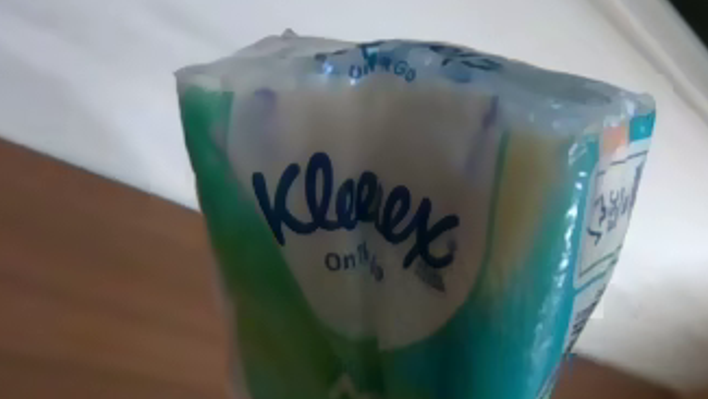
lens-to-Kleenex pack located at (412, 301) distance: 0.08 meters
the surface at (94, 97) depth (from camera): 0.52 meters
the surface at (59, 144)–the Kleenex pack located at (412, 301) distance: 0.53 meters
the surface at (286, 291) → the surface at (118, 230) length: 0.51 meters
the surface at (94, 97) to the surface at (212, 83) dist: 0.47 meters
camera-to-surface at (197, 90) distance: 0.09 meters
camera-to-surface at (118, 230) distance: 0.57 meters
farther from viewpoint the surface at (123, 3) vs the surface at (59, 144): the surface at (59, 144)
